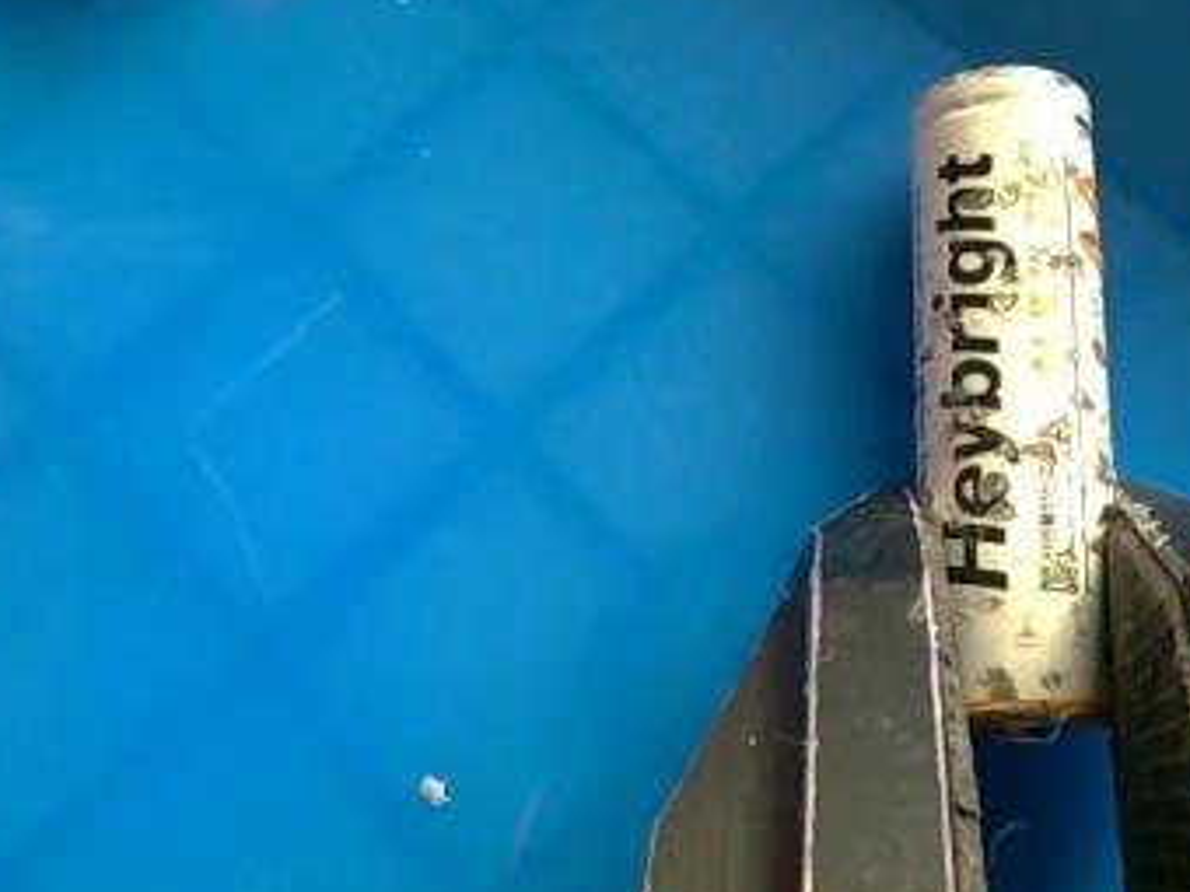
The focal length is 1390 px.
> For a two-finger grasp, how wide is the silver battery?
About 1.3 cm
